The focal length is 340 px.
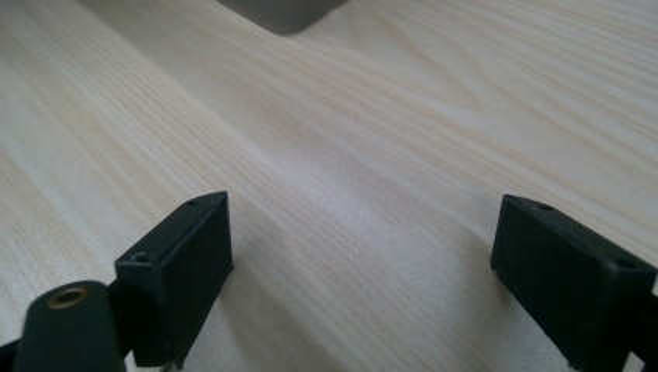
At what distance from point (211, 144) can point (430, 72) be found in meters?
0.094

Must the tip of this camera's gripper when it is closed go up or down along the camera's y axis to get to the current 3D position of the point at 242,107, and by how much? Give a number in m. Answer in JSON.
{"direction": "up", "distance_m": 0.037}

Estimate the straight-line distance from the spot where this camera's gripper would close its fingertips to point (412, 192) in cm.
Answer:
2.0

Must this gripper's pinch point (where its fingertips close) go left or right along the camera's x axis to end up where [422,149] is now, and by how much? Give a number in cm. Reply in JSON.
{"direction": "right", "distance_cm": 2.5}

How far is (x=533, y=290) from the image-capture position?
75 millimetres

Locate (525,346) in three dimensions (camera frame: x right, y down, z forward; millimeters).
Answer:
(53, 44, 91)

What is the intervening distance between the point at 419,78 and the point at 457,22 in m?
0.044

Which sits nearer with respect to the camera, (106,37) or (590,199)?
(590,199)

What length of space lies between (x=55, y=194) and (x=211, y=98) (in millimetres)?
63

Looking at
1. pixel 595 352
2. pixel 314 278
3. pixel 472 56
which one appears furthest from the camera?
pixel 472 56

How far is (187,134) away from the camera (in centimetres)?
12.6

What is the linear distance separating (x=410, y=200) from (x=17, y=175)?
0.136 metres

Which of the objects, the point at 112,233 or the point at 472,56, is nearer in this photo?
the point at 112,233

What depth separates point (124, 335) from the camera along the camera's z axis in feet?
0.191

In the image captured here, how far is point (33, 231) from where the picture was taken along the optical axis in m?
0.106

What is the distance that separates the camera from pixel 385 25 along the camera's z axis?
157mm

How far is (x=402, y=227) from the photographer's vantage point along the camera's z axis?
10.8 centimetres

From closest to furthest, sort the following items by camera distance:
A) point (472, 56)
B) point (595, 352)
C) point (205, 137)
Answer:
point (595, 352), point (205, 137), point (472, 56)

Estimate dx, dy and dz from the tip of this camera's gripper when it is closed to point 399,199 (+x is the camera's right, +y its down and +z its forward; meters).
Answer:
(0.015, -0.002, 0.000)

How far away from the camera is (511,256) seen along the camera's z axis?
8.2cm

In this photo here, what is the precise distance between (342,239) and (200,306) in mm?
47

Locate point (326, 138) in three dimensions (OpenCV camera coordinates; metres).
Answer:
(-0.001, -0.017, 0.125)

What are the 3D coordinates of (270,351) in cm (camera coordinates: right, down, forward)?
(-1.5, 4.4, 9.0)

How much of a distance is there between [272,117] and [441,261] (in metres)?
0.079

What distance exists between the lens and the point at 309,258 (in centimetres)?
10.2

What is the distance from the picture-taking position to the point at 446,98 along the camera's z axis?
135 mm

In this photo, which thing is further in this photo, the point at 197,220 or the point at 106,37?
the point at 106,37
